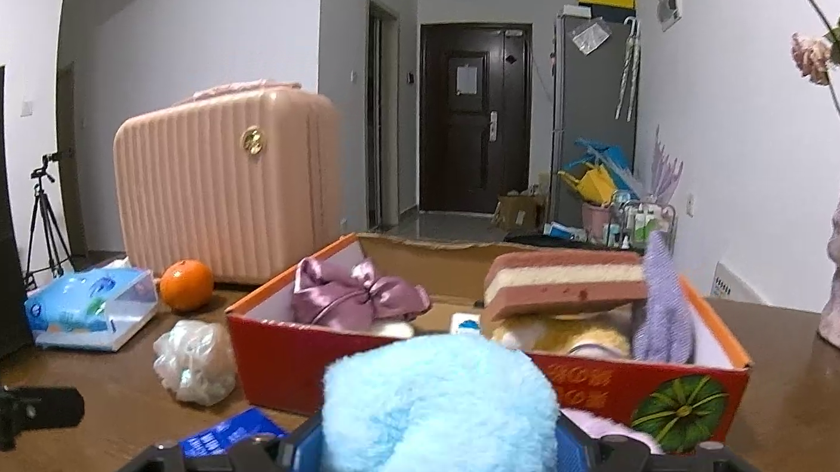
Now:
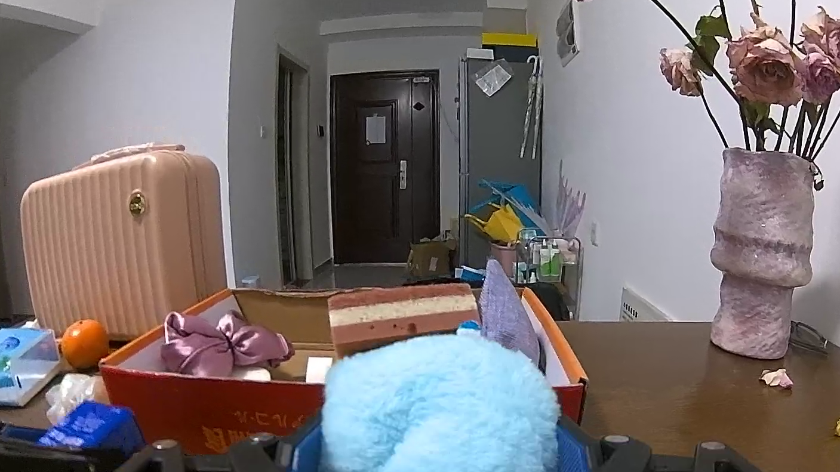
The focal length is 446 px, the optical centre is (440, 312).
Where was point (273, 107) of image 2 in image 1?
[364, 53]
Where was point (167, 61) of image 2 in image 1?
[253, 5]
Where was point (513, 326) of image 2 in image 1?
[676, 302]
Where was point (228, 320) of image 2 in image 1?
[368, 269]
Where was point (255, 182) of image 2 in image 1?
[345, 127]
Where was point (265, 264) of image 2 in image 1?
[351, 207]
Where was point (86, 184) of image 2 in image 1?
[194, 120]
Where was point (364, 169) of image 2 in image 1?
[454, 118]
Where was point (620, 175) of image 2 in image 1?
[721, 148]
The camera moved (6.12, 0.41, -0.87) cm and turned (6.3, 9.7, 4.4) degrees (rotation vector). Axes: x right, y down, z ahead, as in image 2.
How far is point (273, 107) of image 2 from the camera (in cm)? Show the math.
Same point in image 1: (364, 53)
Lens distortion: too large to triangulate
Estimated depth ≈ 304.0 cm
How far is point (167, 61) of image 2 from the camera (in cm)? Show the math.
Same point in image 1: (253, 5)
Lens distortion: too large to triangulate
Estimated depth ≈ 220.0 cm
